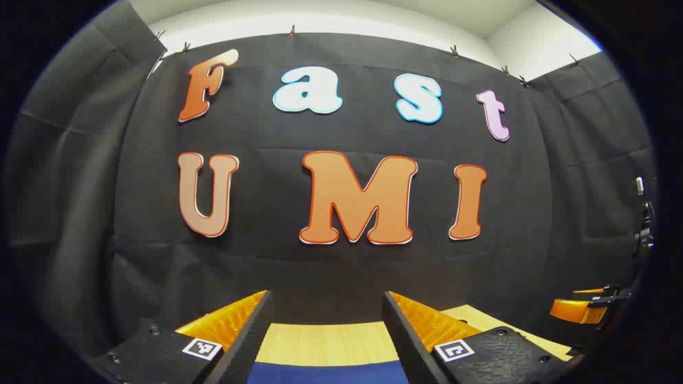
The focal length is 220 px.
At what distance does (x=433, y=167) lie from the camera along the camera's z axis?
80.1cm

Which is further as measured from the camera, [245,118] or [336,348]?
[245,118]

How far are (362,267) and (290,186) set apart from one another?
0.424 metres

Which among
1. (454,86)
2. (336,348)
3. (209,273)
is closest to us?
(336,348)

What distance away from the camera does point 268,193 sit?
730 mm

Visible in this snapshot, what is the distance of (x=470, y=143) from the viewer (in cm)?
83.3

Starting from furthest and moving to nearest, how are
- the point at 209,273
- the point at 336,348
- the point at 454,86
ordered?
the point at 454,86
the point at 209,273
the point at 336,348

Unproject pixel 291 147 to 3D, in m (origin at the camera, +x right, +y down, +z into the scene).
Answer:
(-0.175, -0.179, 0.749)

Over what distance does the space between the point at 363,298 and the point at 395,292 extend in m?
0.132

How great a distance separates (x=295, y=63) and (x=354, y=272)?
3.281ft

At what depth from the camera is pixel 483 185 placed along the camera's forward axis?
827 millimetres

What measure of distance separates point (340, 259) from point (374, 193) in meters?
0.296

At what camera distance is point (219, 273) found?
0.696 m

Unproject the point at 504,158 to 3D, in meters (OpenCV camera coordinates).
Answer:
(0.810, -0.197, 0.859)

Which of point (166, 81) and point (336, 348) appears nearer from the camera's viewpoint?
point (336, 348)

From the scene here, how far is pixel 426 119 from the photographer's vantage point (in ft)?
2.662

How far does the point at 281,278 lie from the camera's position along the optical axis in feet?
2.383

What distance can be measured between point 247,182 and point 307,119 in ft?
1.118

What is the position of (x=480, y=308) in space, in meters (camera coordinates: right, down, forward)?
(0.715, 0.650, 0.794)

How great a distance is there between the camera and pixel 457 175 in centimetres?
81.0

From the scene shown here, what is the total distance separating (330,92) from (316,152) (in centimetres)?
29.1

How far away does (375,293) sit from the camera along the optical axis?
2.508 ft
